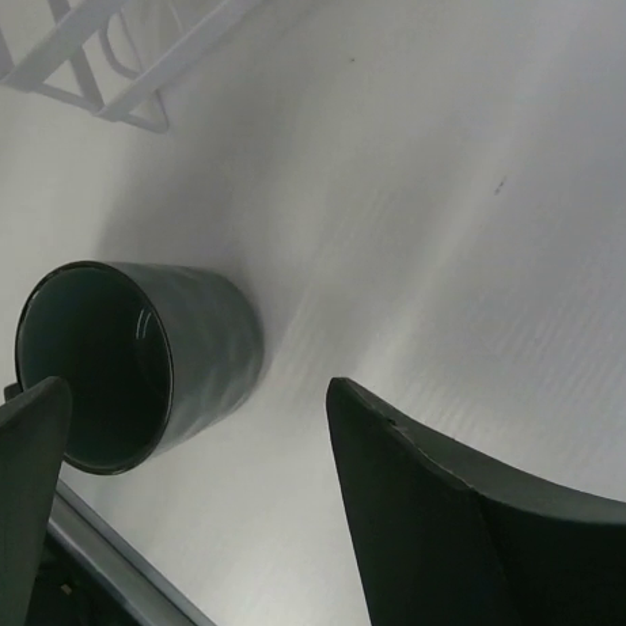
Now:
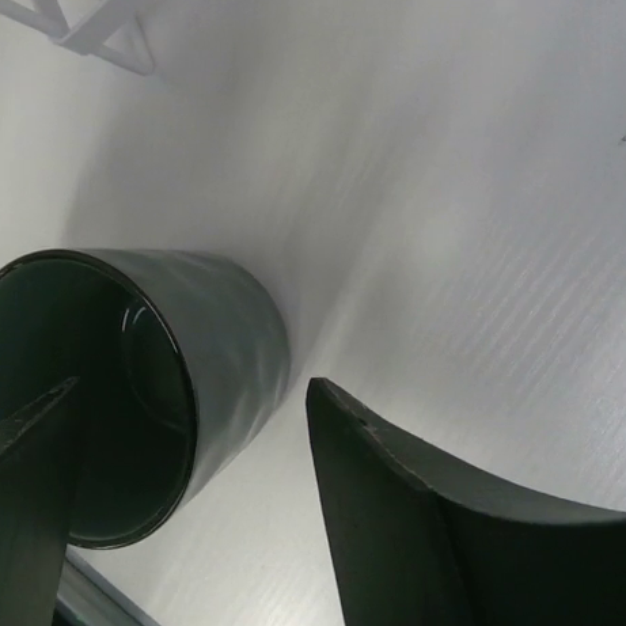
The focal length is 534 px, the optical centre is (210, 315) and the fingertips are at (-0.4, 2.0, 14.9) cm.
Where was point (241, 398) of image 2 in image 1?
[212, 373]
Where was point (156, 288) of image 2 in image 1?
[155, 292]
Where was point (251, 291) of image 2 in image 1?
[231, 296]
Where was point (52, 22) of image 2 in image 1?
[92, 103]
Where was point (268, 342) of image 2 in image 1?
[240, 332]
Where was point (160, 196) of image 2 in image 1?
[170, 225]
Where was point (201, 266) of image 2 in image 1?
[194, 279]
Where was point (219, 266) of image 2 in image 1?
[207, 278]
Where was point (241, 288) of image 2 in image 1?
[223, 294]
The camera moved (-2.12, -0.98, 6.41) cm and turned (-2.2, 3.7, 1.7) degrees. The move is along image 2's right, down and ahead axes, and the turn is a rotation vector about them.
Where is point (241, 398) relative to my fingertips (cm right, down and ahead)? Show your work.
In image 1: (212, 373)
Lens distortion: small
Without the rotation = (212, 373) rotated by (2.2, -3.7, -1.7) degrees = (179, 353)
Parallax in x = 179 - 241 = -62 px
Pixels from centre = 179 - 210 = -31 px
Depth = (focal length * move right - pixels from centre * move ahead) / parallax = (534 * (-2.12) - (-31) * 6.41) / (-62) = (-1132.08 - (-198.71)) / (-62) = -933.37 / (-62) = 15.1 cm
Right of the camera = (x - centre x) * depth / focal length = (241 - 210) * 15.1 / 534 = 0.9 cm
Down from the camera = (y - centre y) * depth / focal length = (398 - 315) * 15.1 / 534 = 2.3 cm
Offset = (right, down, depth) - fingertips = (0.9, 2.3, 15.1) - (-0.4, 2.0, 14.9) = (1.3, 0.3, 0.2) cm
Between the fingers? yes
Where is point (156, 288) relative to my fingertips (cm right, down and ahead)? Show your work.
In image 1: (155, 292)
Lens distortion: small
Without the rotation = (155, 292) rotated by (2.2, -3.7, -1.7) degrees = (119, 273)
Parallax in x = 119 - 156 = -37 px
Pixels from centre = 119 - 210 = -91 px
Depth = (focal length * move right - pixels from centre * move ahead) / parallax = (534 * (-2.12) - (-91) * 6.41) / (-37) = (-1132.08 - (-583.31)) / (-37) = -548.77 / (-37) = 14.8 cm
Right of the camera = (x - centre x) * depth / focal length = (156 - 210) * 14.8 / 534 = -1.5 cm
Down from the camera = (y - centre y) * depth / focal length = (288 - 315) * 14.8 / 534 = -0.7 cm
Offset = (right, down, depth) - fingertips = (-1.5, -0.7, 14.8) - (-0.4, 2.0, 14.9) = (-1.1, -2.7, -0.1) cm
Between the fingers? no
